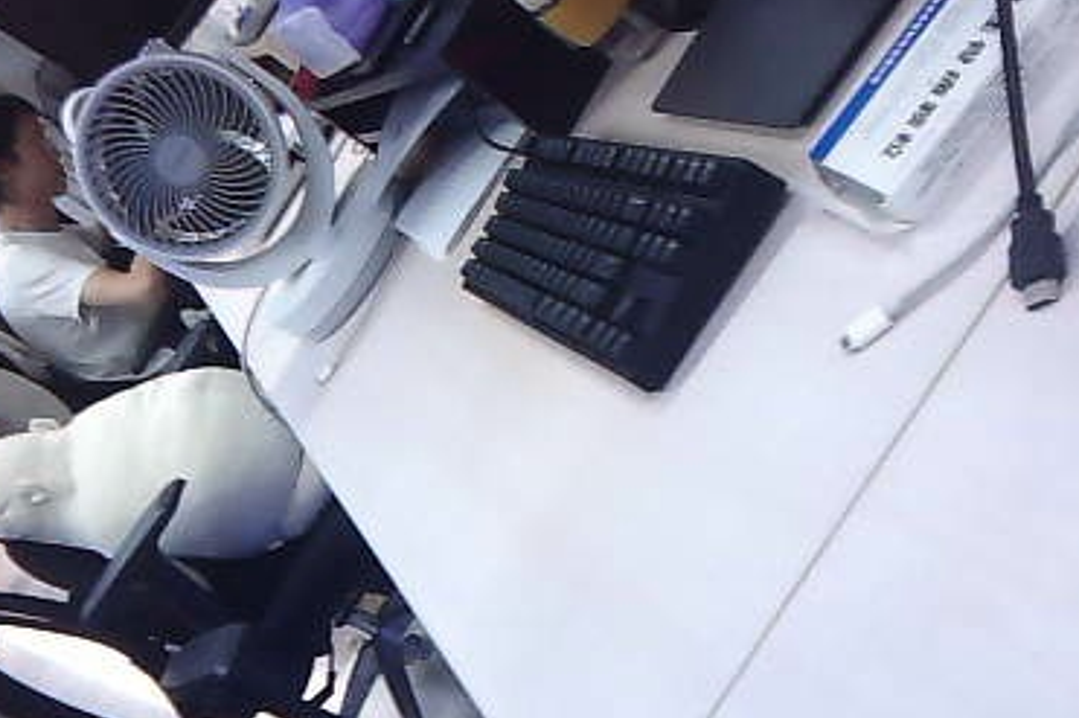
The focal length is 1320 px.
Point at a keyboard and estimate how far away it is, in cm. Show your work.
Position in the image: (615, 242)
Edge pixels: (561, 341), (668, 151)
Apparent span = √((668 − 561)² + (341 − 151)²) = 218 px
Actual span ≈ 12.9 cm
Depth = focal length × actual span ÷ apparent span = 1320 × 12.9 ÷ 218 = 78.1 cm
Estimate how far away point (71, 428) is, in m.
2.18
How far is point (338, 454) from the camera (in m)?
1.14
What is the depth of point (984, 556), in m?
0.47
